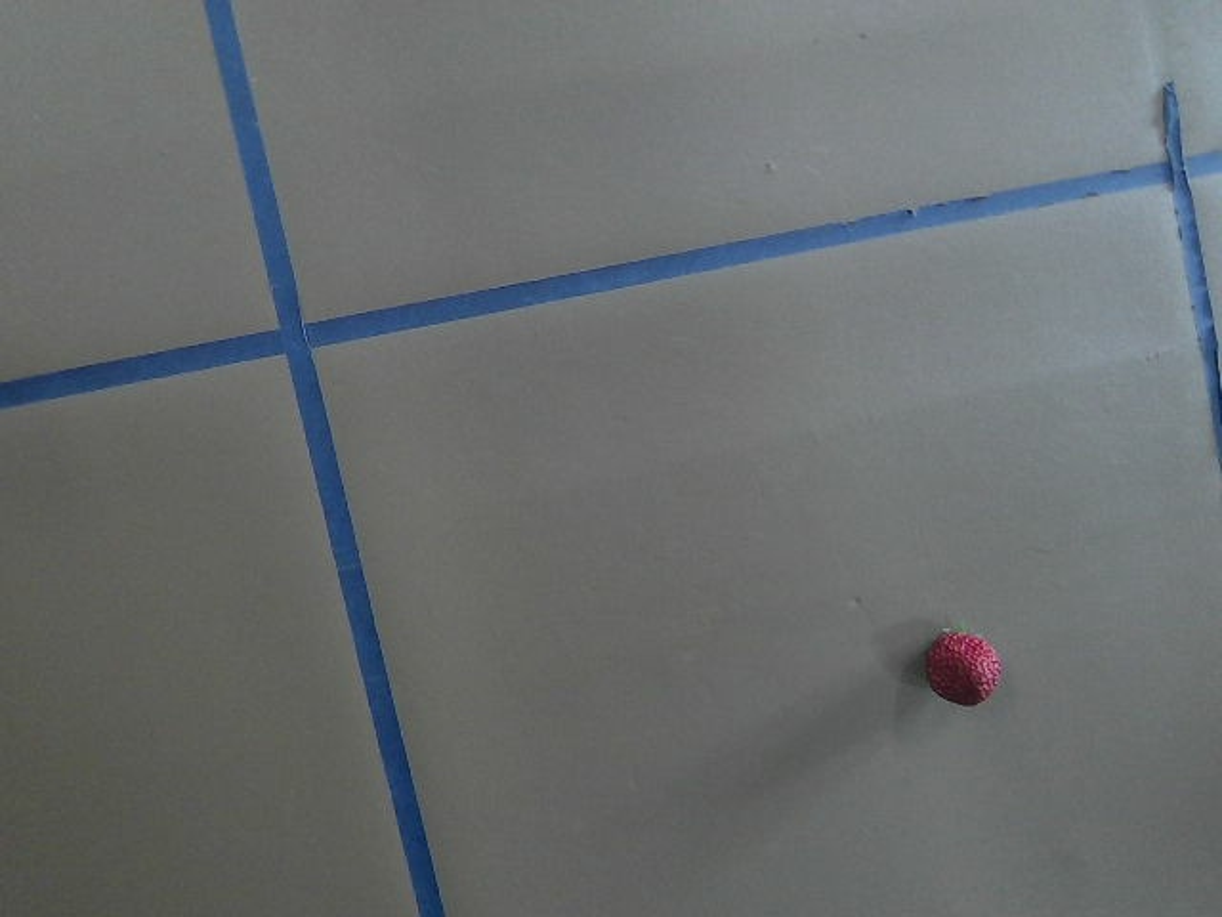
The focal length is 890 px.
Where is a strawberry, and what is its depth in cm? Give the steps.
Pixel: (961, 660)
Endpoints: (927, 667), (1001, 667)
Span in the image = 1001 − 927 = 74 px
Actual span ≈ 2.9 cm
Distance from the camera = focal length × actual span / span in the image = 890 × 2.9 / 74 = 34.9 cm
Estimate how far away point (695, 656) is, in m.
0.38
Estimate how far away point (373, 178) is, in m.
0.35
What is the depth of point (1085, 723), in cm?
40.7
